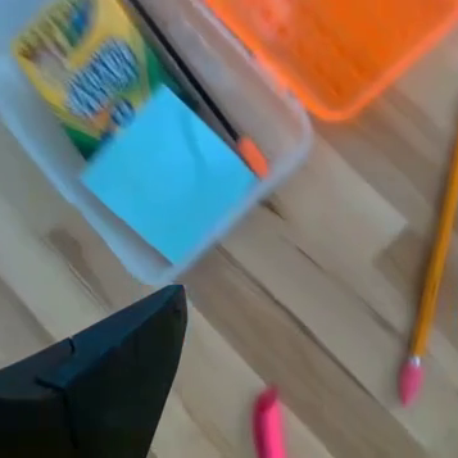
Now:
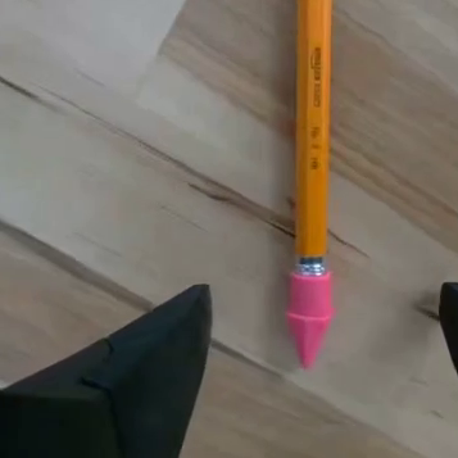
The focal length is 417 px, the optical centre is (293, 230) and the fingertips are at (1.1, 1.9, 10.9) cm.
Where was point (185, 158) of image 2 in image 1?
[371, 304]
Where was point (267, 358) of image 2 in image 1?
[382, 398]
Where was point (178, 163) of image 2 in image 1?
[368, 306]
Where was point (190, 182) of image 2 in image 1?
[371, 315]
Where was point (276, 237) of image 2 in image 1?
[401, 345]
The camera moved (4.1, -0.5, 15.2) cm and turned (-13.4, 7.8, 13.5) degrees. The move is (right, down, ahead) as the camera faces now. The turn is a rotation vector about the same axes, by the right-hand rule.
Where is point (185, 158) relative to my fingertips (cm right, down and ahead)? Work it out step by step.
In image 1: (371, 304)
Lens distortion: small
Corrected for the turn = (371, 304) rotated by (13.4, -7.8, -13.5) degrees = (316, 193)
Parallax in x = 316 − 185 = 131 px
Pixels from centre = 316 − 293 = 23 px
Depth = (focal length × move right − pixels from centre × move ahead) ÷ parallax = (417 × 4.1 − 23 × 15.2) ÷ 131 = (1709.7 − 349.6) ÷ 131 = 1360.1 ÷ 131 = 10.4 cm
Right of the camera = (x − centre x) × depth ÷ focal length = (185 − 293) × 10.4 ÷ 417 = -2.7 cm
Down from the camera = (y − centre y) × depth ÷ focal length = (158 − 230) × 10.4 ÷ 417 = -1.8 cm
Offset = (right, down, depth) − fingertips = (-2.7, -1.8, 10.4) − (1.1, 1.9, 10.9) = (-3.8, -3.7, -0.5) cm
If I closed now, would that point be between the fingertips? no
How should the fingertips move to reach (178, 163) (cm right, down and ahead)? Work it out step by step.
In image 1: (368, 306)
Lens distortion: small
Corrected for the turn = (368, 306) rotated by (13.4, -7.8, -13.5) degrees = (314, 195)
Parallax in x = 314 − 178 = 136 px
Pixels from centre = 314 − 293 = 21 px
Depth = (focal length × move right − pixels from centre × move ahead) ÷ parallax = (417 × 4.1 − 21 × 15.2) ÷ 136 = (1709.7 − 319.2) ÷ 136 = 1390.5 ÷ 136 = 10.2 cm
Right of the camera = (x − centre x) × depth ÷ focal length = (178 − 293) × 10.2 ÷ 417 = -2.8 cm
Down from the camera = (y − centre y) × depth ÷ focal length = (163 − 230) × 10.2 ÷ 417 = -1.6 cm
Offset = (right, down, depth) − fingertips = (-2.8, -1.6, 10.2) − (1.1, 1.9, 10.9) = (-3.9, -3.5, -0.7) cm
If I closed now, would that point be between the fingertips? no
